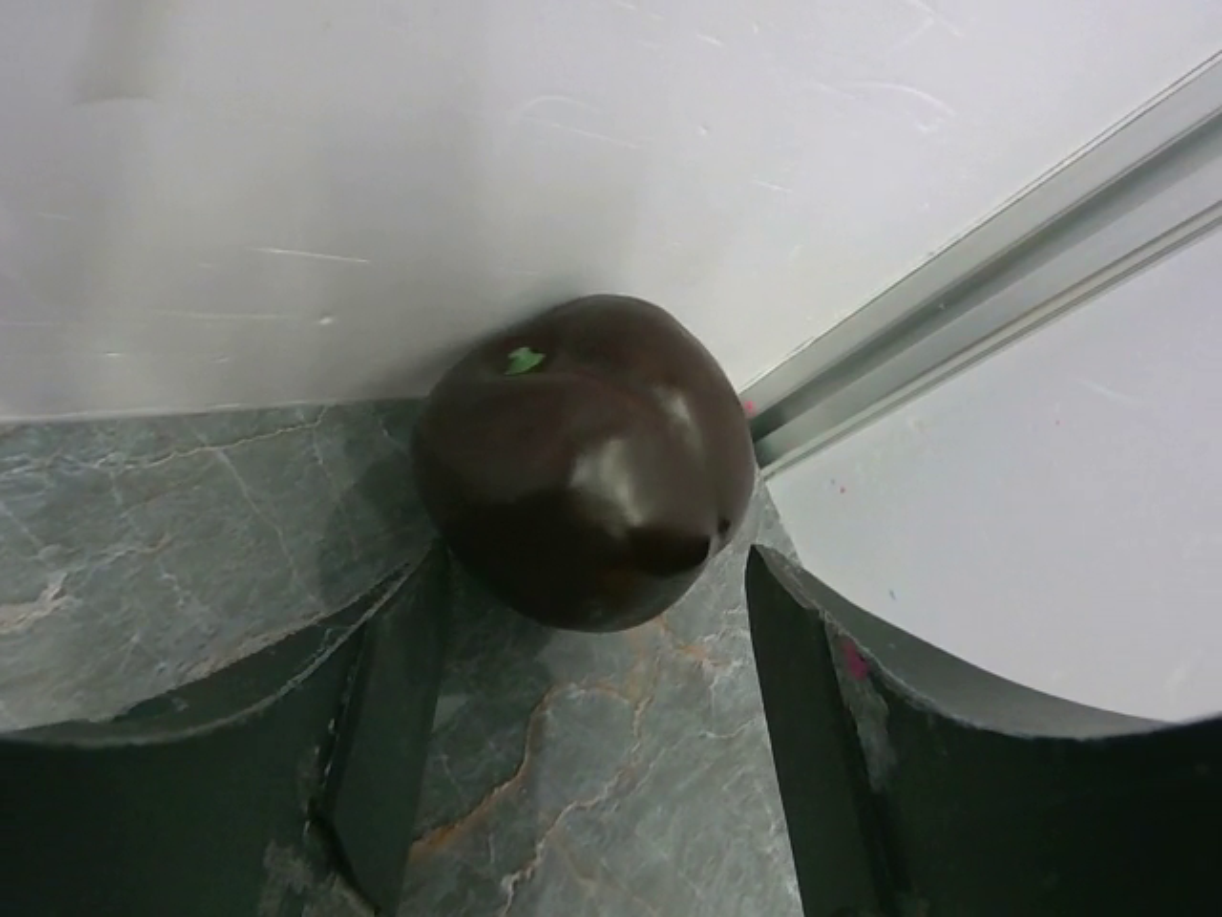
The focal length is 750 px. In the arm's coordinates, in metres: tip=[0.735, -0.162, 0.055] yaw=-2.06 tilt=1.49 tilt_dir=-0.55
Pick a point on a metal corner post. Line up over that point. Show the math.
Metal corner post: at (993, 268)
Where the gripper would land: (597, 564)
Error right in the image: about 0.096 m
Error up in the image: about 0.098 m
Image right, in the arm's axes = (cos(yaw), sin(yaw)) = (cos(-2.06), sin(-2.06)) = (-0.470, -0.883)
Image up, in the arm's axes = (-sin(yaw), cos(yaw)) = (0.883, -0.470)
Move = error right * image right + error up * image up = 0.096 * (-0.470, -0.883) + 0.098 * (0.883, -0.470) = (0.041, -0.131) m
Target = tip + move = (0.735, -0.162) + (0.041, -0.131) = (0.776, -0.293) m
Length of the move = sqrt(0.041^2 + (-0.131)^2) = 0.137 m
Lined up before the move (within 0.02 m)? 0.137 >= 0.02, so no
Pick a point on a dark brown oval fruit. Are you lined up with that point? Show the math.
Dark brown oval fruit: at (583, 459)
Where the gripper would land: (597, 564)
Error right in the image: about -0.020 m
Error up in the image: about 0.004 m
Image right, in the arm's axes = (cos(yaw), sin(yaw)) = (cos(-2.06), sin(-2.06)) = (-0.470, -0.883)
Image up, in the arm's axes = (-sin(yaw), cos(yaw)) = (0.883, -0.470)
Move = error right * image right + error up * image up = -0.020 * (-0.470, -0.883) + 0.004 * (0.883, -0.470) = (0.013, 0.016) m
Target = tip + move = (0.735, -0.162) + (0.013, 0.016) = (0.748, -0.146) m
Length of the move = sqrt(0.013^2 + 0.016^2) = 0.021 m
Lined up (within 0.02 m)? 0.021 >= 0.02, so no
